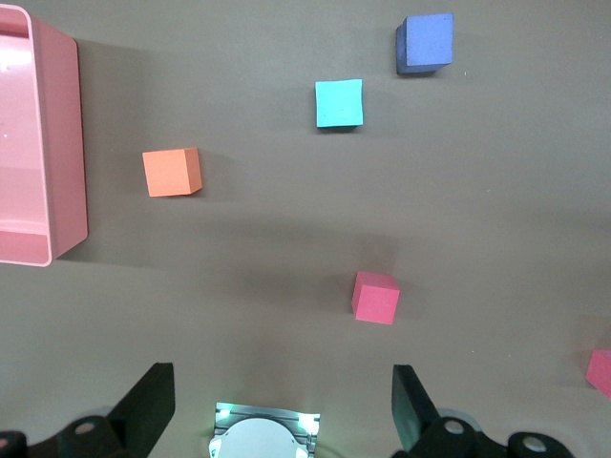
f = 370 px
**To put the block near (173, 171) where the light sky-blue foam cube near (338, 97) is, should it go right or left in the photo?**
right

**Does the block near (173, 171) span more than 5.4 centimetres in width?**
yes

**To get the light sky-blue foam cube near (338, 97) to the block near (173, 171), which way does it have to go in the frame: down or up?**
down

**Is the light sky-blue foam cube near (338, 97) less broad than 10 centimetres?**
yes

